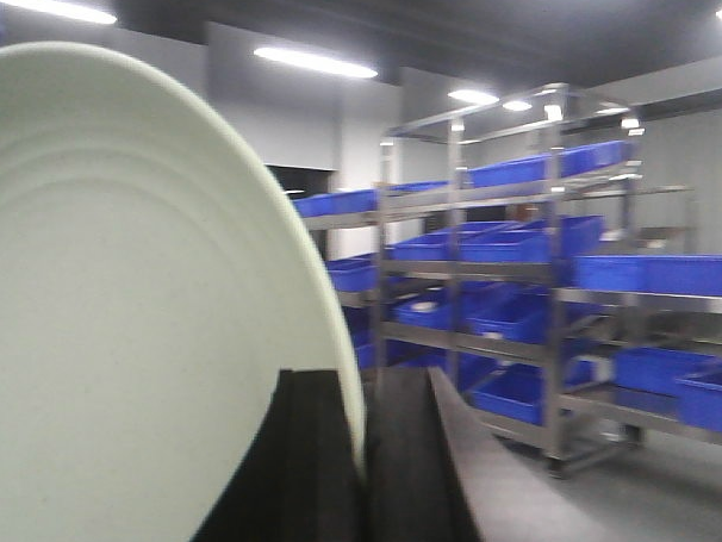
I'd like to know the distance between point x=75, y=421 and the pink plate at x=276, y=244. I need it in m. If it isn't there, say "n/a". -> n/a
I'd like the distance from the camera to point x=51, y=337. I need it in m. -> 0.175m
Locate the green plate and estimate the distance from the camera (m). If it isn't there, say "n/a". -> x=124, y=342, 0.167m
